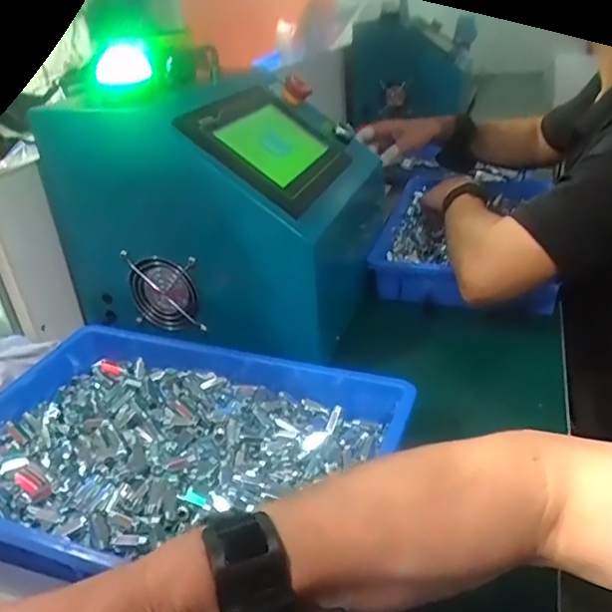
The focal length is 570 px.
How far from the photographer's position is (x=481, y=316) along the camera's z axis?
69.1 cm

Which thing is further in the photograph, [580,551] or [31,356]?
[31,356]

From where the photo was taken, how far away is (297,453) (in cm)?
48.0

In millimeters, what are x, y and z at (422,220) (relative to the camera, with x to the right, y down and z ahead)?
(185, -135, 900)

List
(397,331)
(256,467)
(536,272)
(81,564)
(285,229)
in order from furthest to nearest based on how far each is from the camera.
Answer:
(397,331) → (536,272) → (285,229) → (256,467) → (81,564)

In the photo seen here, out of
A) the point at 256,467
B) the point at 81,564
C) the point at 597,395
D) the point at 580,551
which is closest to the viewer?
the point at 580,551

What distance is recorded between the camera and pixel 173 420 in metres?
0.499

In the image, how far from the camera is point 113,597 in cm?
25.7

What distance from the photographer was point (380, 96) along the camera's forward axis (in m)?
1.572

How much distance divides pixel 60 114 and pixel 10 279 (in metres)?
0.190

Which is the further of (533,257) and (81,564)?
(533,257)

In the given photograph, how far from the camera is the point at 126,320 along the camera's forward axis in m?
0.647

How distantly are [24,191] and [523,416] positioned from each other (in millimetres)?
659

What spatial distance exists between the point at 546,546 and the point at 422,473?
78 millimetres

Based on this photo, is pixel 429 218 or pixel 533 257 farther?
pixel 429 218

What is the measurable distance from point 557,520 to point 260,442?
0.835ft

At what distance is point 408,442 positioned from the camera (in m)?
0.811

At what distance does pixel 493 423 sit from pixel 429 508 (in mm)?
484

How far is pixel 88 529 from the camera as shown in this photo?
16.33 inches

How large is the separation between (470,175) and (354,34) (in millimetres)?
682

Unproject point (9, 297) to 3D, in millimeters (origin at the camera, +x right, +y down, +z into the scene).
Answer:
(-325, -9, 622)

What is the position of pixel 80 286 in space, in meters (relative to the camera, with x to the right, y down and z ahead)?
(-0.265, -0.023, 0.666)

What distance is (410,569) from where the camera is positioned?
0.995ft
